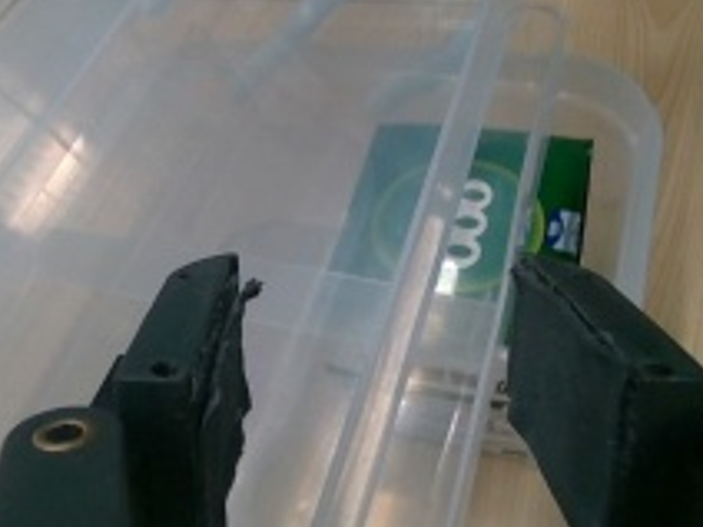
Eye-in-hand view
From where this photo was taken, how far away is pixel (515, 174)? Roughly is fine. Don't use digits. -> ten inches
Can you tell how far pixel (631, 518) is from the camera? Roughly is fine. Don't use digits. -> three inches
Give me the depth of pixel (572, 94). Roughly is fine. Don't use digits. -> fourteen inches
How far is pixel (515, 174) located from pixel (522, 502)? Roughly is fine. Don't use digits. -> five inches
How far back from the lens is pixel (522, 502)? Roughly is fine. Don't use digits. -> ten inches
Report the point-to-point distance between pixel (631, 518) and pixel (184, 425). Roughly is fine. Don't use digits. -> two inches
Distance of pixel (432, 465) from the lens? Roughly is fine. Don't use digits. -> ten inches
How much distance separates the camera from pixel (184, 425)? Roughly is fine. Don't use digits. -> three inches
